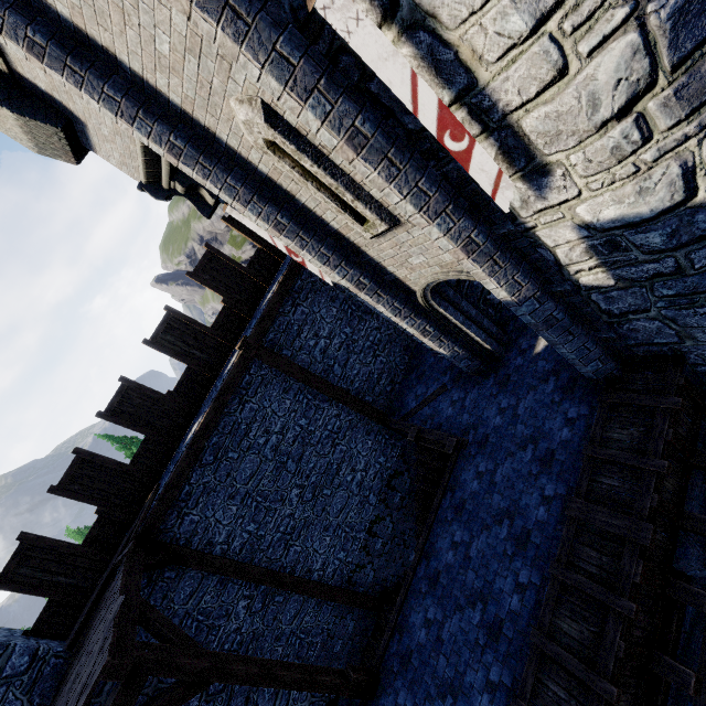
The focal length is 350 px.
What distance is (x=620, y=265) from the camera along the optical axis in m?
4.55

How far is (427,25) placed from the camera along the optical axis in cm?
308

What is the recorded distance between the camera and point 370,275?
725 centimetres

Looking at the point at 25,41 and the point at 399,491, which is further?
the point at 399,491

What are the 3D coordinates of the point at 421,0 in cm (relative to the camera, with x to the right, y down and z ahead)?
(57, -293, 294)

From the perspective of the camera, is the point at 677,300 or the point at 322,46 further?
the point at 677,300

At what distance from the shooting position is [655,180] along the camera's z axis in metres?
3.49

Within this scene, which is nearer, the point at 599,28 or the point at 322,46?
the point at 599,28

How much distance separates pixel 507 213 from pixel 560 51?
6.08 ft

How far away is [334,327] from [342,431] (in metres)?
3.14

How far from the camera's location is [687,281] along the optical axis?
4340 millimetres

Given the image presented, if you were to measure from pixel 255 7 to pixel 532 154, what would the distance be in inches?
120

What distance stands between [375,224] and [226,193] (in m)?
2.67

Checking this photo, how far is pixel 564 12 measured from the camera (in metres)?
2.70

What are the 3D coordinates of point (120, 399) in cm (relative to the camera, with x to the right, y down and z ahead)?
(-578, 117, 878)

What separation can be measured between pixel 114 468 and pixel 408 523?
8.76 m

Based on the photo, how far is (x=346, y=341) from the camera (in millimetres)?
10672

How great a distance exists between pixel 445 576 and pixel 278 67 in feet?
27.9

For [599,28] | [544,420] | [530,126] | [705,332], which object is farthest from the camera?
[544,420]

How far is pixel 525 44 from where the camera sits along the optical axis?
291 centimetres

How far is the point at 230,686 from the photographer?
25.3 feet

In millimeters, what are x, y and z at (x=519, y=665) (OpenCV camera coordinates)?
(2535, 4776, 5391)

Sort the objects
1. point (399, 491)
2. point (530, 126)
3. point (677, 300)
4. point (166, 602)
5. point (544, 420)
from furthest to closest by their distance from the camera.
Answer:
point (399, 491) → point (166, 602) → point (544, 420) → point (677, 300) → point (530, 126)
